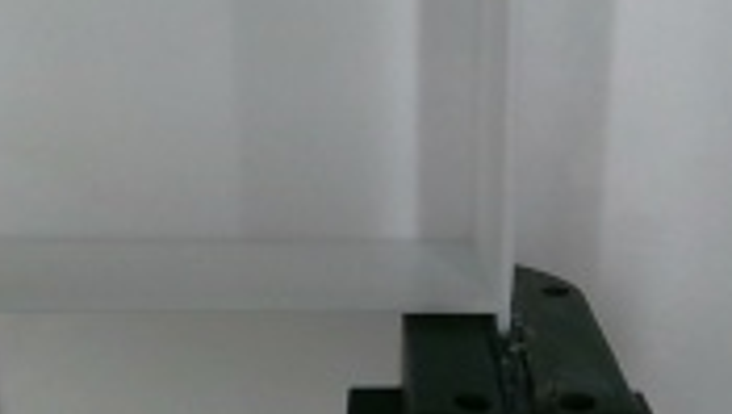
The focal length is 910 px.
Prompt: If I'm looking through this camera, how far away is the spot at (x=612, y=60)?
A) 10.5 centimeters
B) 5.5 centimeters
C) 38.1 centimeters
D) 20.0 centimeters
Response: A

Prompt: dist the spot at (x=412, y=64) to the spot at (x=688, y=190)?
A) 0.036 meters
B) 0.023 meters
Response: A

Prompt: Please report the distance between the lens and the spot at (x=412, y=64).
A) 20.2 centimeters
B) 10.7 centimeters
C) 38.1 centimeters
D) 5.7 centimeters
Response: B

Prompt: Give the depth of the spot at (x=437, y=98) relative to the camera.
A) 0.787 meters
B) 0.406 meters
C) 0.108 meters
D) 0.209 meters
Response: C

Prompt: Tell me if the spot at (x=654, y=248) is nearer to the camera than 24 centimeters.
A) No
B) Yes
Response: B

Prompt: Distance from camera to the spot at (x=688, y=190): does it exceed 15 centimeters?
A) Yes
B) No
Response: B

